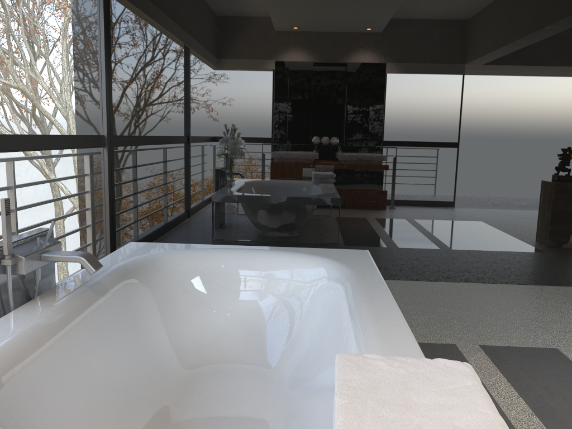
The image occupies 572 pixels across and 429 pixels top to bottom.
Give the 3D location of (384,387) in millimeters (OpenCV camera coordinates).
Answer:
(191, 345, 957)

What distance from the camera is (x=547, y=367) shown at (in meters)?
2.46

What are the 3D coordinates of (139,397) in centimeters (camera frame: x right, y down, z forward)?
(-56, 72, 189)

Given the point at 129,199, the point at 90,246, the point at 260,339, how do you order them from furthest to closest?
the point at 90,246, the point at 129,199, the point at 260,339

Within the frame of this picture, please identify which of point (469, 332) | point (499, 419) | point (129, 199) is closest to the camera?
point (499, 419)

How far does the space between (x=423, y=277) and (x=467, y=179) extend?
33.1 inches

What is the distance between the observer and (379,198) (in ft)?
12.6

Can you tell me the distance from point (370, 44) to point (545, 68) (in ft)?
4.27

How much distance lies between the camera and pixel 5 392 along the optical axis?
4.18ft

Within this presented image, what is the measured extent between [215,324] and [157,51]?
7.43ft

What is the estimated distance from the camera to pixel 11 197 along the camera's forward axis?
5.06 m

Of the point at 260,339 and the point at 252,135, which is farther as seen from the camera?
the point at 252,135

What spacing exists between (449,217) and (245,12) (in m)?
2.19

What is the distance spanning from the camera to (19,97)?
3.96 metres

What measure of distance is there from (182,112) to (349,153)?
4.36 feet

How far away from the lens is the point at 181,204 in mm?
3921

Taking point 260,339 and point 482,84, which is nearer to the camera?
point 260,339

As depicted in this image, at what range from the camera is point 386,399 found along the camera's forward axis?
36.0 inches

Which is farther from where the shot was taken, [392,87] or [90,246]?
[90,246]

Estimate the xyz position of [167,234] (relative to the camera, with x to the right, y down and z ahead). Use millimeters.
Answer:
(-949, 198, 3961)

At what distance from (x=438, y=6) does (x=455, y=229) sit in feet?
5.47

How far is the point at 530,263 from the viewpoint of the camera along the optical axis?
386 cm

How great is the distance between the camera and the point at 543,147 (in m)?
3.73
